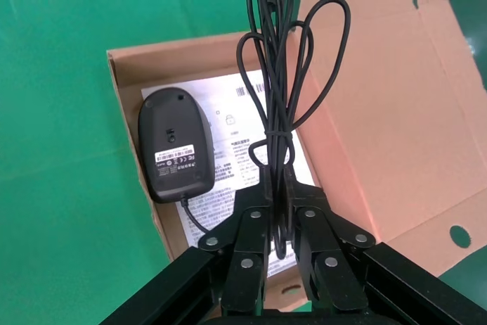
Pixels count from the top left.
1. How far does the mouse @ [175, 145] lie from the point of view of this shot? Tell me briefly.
The mouse @ [175, 145] has a depth from the camera of 10.3 in.
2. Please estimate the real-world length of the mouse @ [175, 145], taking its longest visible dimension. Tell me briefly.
Measured end to end, the mouse @ [175, 145] is approximately 4.0 in.
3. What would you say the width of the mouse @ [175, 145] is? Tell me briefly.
To grasp the mouse @ [175, 145], the gripper must open about 2.5 in.
